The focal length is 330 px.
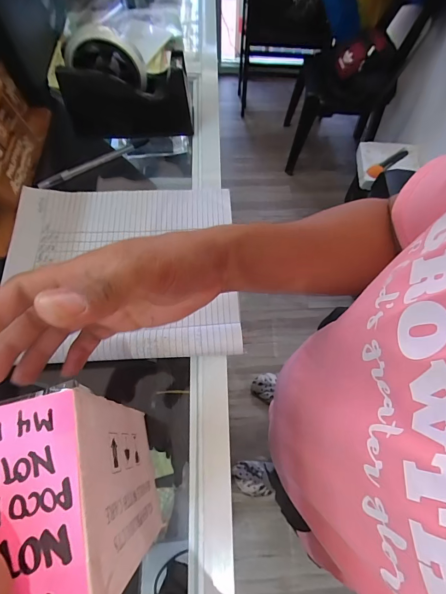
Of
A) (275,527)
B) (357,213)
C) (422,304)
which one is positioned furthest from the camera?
(275,527)

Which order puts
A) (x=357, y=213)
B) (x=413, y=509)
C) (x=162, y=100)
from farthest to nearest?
(x=162, y=100), (x=357, y=213), (x=413, y=509)

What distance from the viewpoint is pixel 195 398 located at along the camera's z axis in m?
0.34

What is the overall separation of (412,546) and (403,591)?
0.106 feet

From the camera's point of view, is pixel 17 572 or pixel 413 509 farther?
pixel 413 509

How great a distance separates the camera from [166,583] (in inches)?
17.46

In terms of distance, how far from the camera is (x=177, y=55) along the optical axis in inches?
15.98

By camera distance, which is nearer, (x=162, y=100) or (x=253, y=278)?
(x=253, y=278)

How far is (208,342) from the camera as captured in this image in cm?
32.9

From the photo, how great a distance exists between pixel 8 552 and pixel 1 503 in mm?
19

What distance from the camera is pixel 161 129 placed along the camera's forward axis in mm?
449

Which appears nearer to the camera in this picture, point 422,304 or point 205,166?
point 422,304

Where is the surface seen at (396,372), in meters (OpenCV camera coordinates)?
(0.114, 0.050, 0.213)

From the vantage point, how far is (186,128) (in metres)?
0.45

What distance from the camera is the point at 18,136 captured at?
401 millimetres

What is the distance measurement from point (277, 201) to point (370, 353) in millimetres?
1613

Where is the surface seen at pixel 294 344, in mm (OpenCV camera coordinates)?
(312, 205, 1423)

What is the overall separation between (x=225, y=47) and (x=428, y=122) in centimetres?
105.4

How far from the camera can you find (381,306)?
239 millimetres

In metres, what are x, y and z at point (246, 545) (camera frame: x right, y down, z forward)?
(0.086, 0.877, 1.158)

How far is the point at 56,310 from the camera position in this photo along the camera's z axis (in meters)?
0.15

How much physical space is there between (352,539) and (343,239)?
0.782 feet

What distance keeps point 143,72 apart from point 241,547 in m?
1.38
